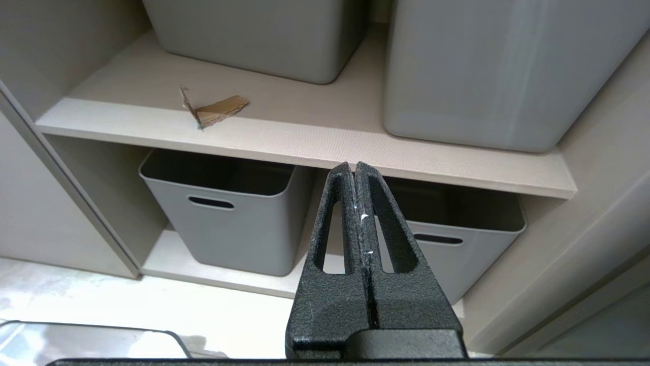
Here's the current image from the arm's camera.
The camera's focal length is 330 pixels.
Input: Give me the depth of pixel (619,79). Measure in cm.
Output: 36 centimeters
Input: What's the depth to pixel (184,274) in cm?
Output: 75 centimeters
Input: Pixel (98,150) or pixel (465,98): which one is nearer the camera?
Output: pixel (465,98)
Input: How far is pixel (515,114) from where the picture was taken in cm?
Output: 40 centimeters
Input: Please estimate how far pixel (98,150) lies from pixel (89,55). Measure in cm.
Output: 16 centimeters
